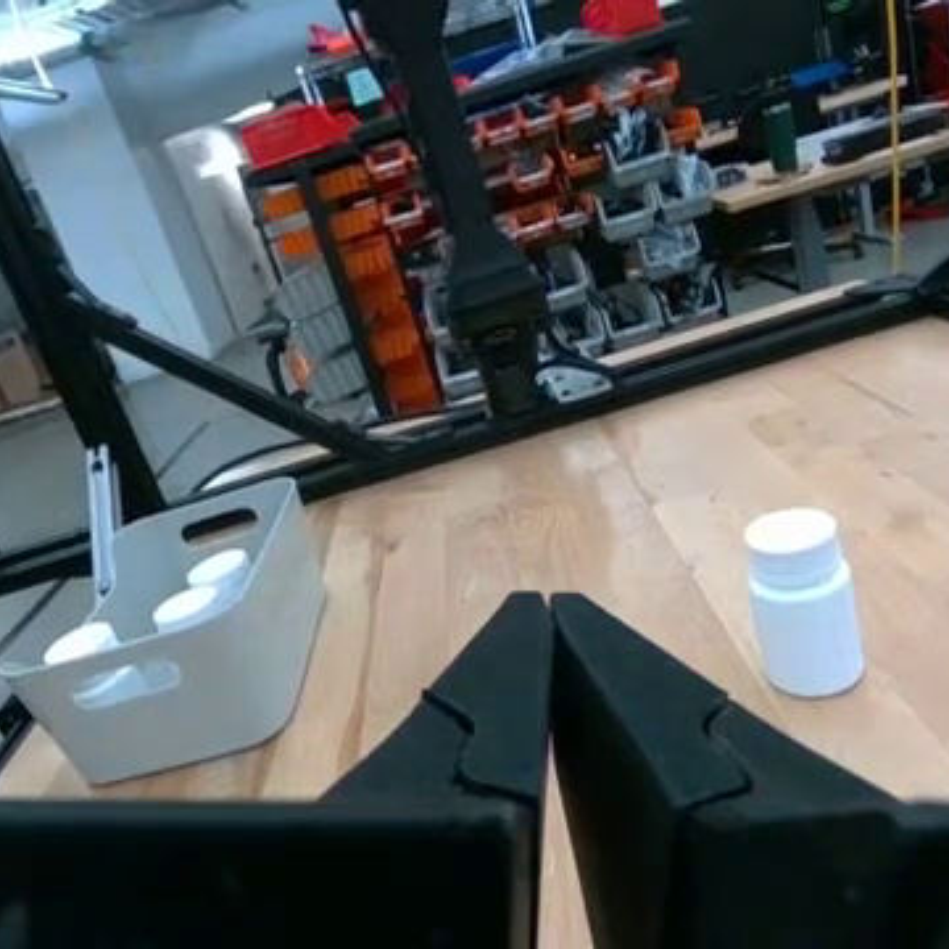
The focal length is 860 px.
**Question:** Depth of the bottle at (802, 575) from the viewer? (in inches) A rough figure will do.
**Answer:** 13 in

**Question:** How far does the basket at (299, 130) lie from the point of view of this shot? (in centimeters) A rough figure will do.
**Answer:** 264 cm

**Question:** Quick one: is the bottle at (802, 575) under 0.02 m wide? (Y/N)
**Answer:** N

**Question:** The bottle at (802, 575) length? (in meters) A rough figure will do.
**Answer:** 0.08 m

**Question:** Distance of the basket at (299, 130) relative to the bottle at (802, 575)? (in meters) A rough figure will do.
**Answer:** 2.63 m

